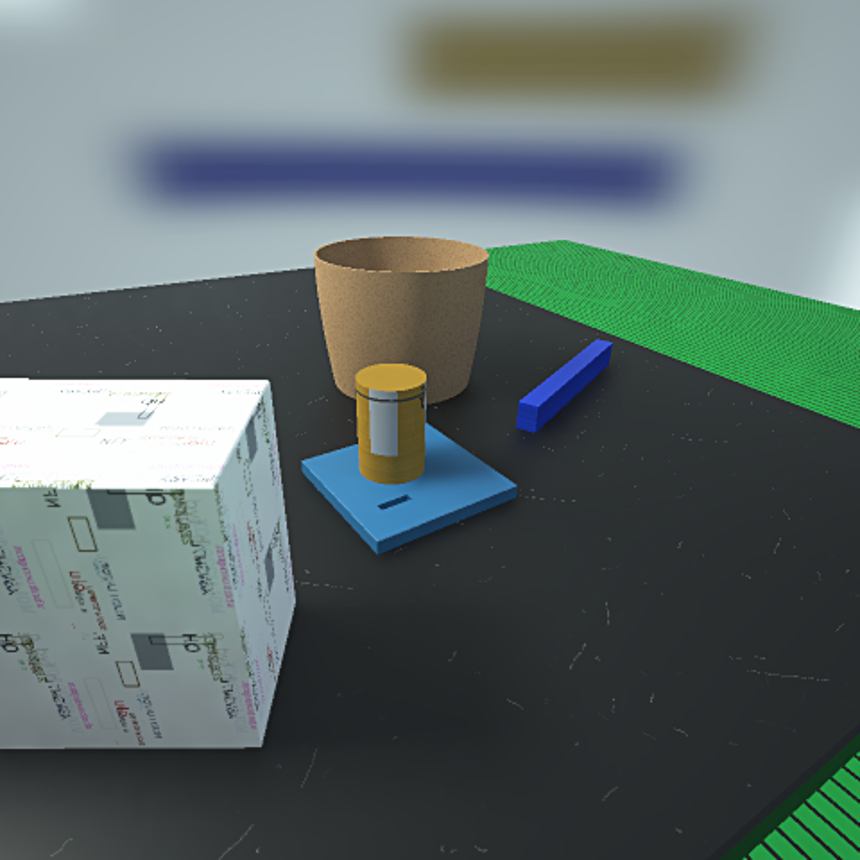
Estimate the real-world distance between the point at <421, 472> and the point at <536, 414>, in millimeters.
118 millimeters
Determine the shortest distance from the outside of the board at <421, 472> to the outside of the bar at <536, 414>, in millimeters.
66 millimeters
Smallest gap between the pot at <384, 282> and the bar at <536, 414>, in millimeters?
67 millimeters
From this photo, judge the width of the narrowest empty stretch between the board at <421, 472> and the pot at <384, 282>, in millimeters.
49 millimeters
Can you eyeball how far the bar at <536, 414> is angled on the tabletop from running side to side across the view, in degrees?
57 deg
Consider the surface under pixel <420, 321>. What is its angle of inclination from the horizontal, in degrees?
86 deg
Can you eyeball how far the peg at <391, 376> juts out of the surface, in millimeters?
66 millimeters
